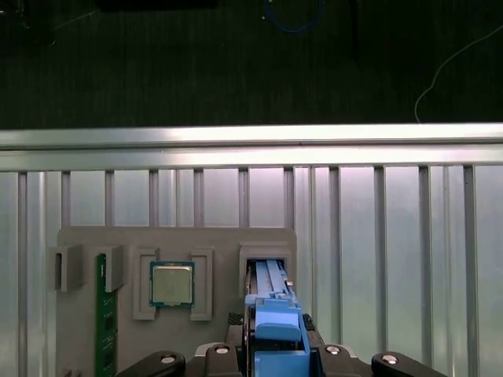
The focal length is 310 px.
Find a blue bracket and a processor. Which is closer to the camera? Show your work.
Blue bracket: at (274, 320), depth: about 11.7 cm
Processor: at (172, 285), depth: about 25.2 cm
Compare the depths: 11.7 < 25.2
Answer: blue bracket
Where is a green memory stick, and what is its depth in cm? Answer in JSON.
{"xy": [101, 313], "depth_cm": 24.3}
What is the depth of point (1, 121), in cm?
109.1
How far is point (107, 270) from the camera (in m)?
0.242
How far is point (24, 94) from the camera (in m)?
1.090
